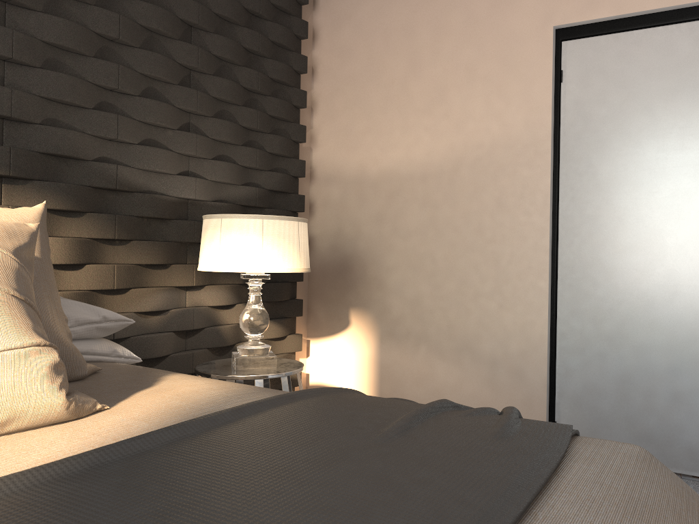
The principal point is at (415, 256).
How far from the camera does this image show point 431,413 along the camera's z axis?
4.04 ft

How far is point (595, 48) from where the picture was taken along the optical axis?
9.48 ft

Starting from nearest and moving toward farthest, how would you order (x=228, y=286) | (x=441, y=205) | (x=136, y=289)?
(x=136, y=289) → (x=228, y=286) → (x=441, y=205)

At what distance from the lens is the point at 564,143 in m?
2.95

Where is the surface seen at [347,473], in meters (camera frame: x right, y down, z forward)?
(-0.10, 0.32, 0.87)

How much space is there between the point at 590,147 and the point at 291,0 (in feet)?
5.97

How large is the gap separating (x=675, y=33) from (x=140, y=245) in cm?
253

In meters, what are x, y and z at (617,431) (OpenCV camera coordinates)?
(0.95, 0.82, 2.82)

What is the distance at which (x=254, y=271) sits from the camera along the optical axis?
233 cm

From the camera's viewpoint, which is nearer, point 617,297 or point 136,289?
point 136,289

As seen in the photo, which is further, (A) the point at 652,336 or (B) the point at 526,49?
(B) the point at 526,49

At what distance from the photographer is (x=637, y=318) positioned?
2.78 metres

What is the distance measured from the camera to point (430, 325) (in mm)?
3235

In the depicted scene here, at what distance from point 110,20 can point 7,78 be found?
0.48m

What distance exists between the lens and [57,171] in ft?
7.25

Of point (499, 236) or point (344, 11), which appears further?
point (344, 11)

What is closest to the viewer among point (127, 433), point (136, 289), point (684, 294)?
point (127, 433)

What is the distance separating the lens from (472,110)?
313cm

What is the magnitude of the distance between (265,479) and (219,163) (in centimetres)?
229

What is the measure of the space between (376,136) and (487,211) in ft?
2.67

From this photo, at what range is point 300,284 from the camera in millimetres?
3566

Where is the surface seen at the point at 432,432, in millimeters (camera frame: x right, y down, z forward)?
(31, 323, 1099)

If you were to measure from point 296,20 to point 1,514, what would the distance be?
3142 mm
